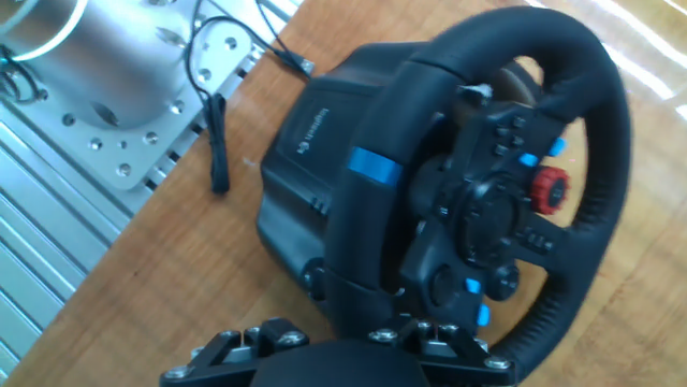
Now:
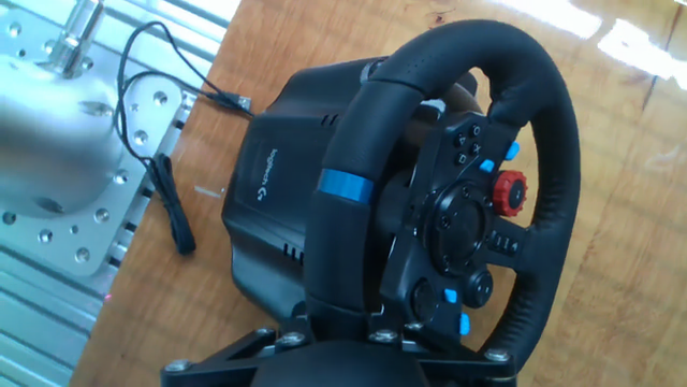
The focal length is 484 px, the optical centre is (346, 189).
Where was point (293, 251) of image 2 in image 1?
[320, 206]
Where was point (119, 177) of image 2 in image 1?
[175, 108]
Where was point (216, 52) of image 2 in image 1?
[292, 14]
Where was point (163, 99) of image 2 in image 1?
[233, 45]
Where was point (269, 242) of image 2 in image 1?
[300, 194]
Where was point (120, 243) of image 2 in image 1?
[161, 169]
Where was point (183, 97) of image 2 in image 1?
[251, 48]
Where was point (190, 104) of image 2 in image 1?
[256, 57]
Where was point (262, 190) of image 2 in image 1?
[304, 144]
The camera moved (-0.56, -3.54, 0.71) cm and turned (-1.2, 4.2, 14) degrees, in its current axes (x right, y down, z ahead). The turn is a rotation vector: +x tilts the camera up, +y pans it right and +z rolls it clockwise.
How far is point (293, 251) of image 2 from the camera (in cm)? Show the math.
Same point in image 1: (320, 206)
Lens distortion: small
Without the rotation = (320, 206) rotated by (1.2, -4.2, -14) degrees = (288, 206)
Shift in y = 206 - 251 = -45 px
Pixels from centre = 206 - 189 = 17 px
Depth = (focal length * move down - pixels from centre * move ahead) / shift = (484 * (-3.54) - 17 * 0.71) / (-45) = (-1713.36 - 12.07) / (-45) = -1725.43 / (-45) = 38.3 cm
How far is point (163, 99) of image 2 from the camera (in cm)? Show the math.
Same point in image 1: (233, 45)
Lens distortion: small
Without the rotation = (233, 45) rotated by (1.2, -4.2, -14) degrees = (160, 68)
Shift in y = 68 - 99 = -31 px
Pixels from centre = 68 - 189 = -121 px
Depth = (focal length * move down - pixels from centre * move ahead) / shift = (484 * (-3.54) - (-121) * 0.71) / (-31) = (-1713.36 - (-85.91)) / (-31) = -1627.45 / (-31) = 52.5 cm
